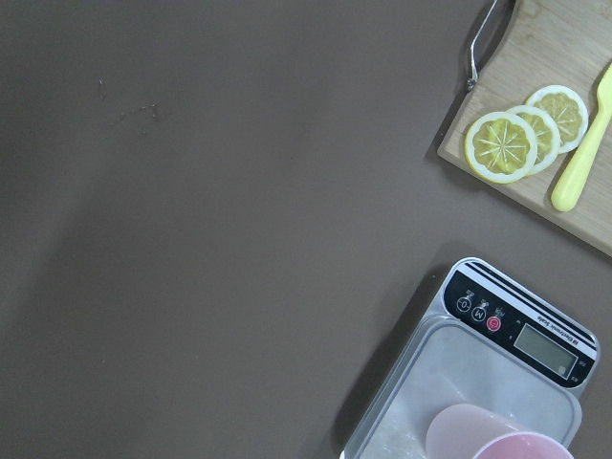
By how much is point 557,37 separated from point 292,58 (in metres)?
0.227

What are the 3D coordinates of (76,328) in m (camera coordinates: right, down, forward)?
(-0.178, 0.075, 0.345)

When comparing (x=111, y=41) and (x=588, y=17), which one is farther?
(x=588, y=17)

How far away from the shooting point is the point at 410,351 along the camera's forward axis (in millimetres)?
338

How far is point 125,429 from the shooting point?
13.59 inches

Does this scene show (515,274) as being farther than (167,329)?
Yes

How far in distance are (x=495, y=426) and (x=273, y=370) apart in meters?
0.168

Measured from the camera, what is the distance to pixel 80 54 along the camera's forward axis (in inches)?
13.96

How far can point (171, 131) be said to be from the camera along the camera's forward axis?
1.177ft

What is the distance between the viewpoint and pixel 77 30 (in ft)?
1.165

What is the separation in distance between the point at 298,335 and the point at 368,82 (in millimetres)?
218

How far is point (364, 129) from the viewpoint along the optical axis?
374 millimetres

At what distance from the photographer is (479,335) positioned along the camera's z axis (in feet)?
1.121

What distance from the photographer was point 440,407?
1.090ft

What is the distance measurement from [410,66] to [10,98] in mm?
325

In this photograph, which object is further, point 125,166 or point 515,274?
point 515,274

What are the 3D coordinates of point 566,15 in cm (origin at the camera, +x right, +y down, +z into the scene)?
(22.3, -18.5, 37.9)

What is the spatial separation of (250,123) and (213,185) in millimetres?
59

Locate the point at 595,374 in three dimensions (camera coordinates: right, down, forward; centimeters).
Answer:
(25.1, 12.4, 38.4)

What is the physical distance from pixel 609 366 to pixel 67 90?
0.510 m

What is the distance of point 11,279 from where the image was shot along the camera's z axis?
342mm
